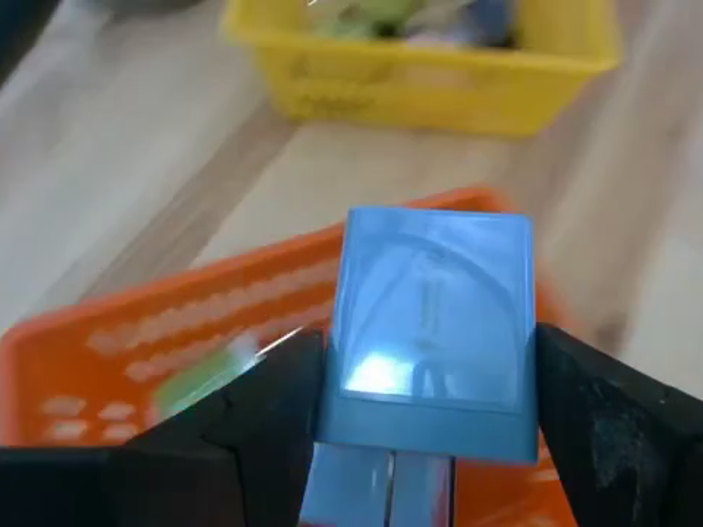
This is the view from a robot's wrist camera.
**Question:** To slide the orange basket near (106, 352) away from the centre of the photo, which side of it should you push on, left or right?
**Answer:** Right

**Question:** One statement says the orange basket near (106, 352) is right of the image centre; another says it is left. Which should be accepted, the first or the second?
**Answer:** The second

